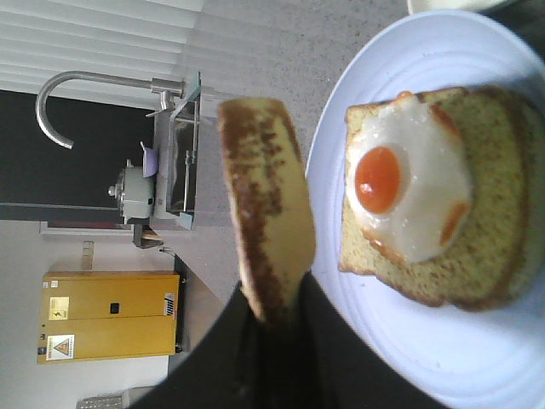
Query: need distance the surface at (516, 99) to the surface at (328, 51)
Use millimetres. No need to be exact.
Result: approx. 242 mm
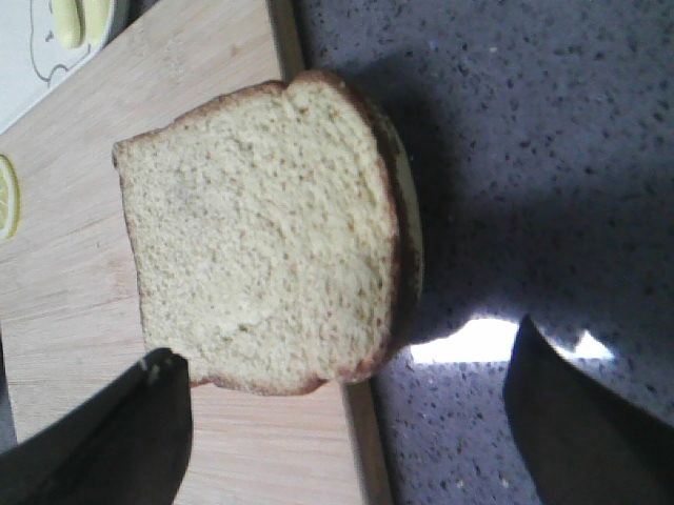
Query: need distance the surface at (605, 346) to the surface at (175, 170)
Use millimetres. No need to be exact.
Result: approx. 170 mm
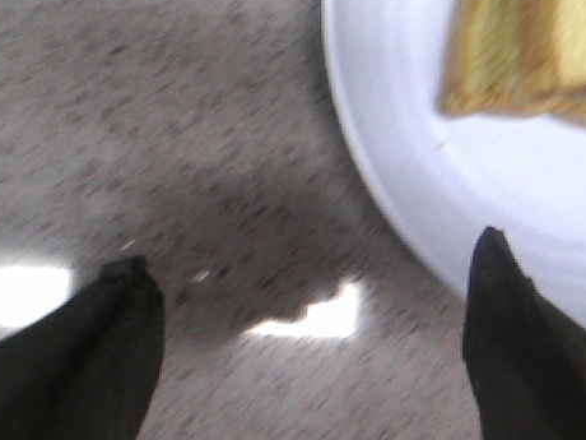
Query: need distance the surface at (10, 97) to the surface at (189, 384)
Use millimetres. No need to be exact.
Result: approx. 112 mm
